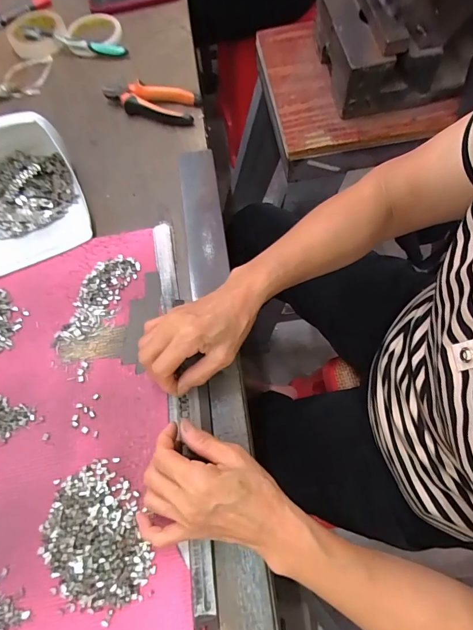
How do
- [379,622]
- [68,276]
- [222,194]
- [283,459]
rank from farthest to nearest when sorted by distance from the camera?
[222,194]
[283,459]
[68,276]
[379,622]

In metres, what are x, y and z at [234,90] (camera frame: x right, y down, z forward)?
(-0.007, -0.741, 1.224)

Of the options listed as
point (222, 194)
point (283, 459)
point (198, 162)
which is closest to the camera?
point (198, 162)

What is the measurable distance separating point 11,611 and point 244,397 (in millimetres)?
281

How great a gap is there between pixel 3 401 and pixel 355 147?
587 millimetres

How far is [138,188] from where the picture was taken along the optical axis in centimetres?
51.0

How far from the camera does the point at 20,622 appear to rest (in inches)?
12.28

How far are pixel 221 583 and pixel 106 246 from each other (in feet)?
1.274

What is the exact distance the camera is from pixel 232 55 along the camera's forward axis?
110.3 centimetres

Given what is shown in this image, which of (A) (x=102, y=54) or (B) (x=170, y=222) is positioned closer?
(B) (x=170, y=222)

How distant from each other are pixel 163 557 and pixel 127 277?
297 millimetres

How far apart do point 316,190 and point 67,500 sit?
58.2 centimetres

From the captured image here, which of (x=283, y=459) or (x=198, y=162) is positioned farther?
(x=283, y=459)

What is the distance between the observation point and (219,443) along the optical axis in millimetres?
321

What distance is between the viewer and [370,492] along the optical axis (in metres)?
0.528

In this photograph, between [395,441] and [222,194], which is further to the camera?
[222,194]

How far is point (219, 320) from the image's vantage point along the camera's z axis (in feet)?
1.096

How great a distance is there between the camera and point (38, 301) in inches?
17.30

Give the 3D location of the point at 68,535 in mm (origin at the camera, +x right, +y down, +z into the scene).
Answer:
(-153, 200, 325)

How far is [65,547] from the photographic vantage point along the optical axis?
320 millimetres

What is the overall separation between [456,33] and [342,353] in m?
0.476

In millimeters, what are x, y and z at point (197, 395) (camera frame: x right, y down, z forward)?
(-40, 84, 375)

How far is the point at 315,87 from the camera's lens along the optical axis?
610 millimetres
